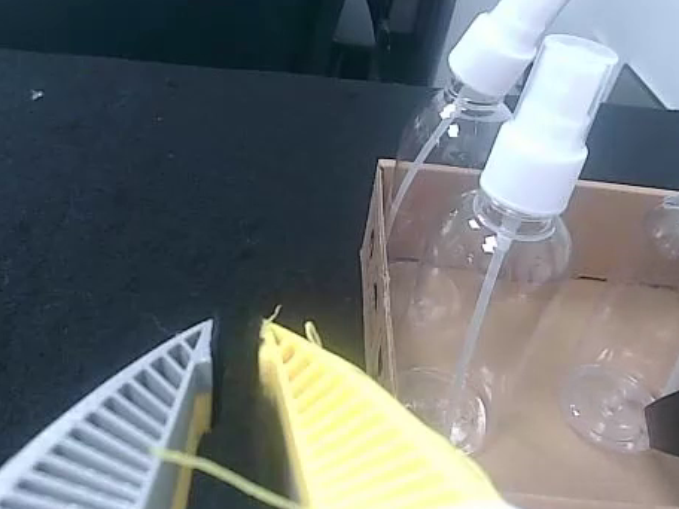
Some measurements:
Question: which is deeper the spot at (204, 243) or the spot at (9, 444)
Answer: the spot at (204, 243)

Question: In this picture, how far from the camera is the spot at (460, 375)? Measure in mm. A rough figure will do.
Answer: 225 millimetres

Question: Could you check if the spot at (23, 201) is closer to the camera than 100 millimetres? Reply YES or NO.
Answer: NO

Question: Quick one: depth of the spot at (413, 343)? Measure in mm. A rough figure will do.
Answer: 237 millimetres

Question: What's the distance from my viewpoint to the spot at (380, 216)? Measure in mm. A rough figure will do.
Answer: 261 millimetres

